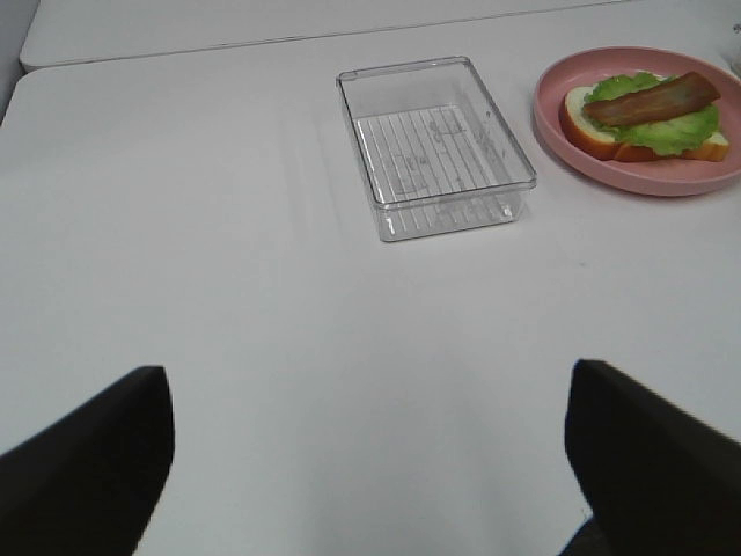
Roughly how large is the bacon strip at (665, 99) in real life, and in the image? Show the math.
True size: about 10.7 cm
Opposite edges: (598, 120), (712, 85)
Apparent size = sqrt((712 - 598)^2 + (120 - 85)^2) = 119 px
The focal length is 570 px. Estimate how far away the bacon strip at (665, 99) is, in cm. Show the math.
Distance from the camera = focal length * true size / apparent size = 570 * 10.7 / 119 = 51.3 cm
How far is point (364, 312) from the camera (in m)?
0.430
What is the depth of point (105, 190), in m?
0.520
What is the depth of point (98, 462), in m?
0.090
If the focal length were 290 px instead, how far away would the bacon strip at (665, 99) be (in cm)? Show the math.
Distance from the camera = focal length * true size / apparent size = 290 * 10.7 / 119 = 26.1 cm
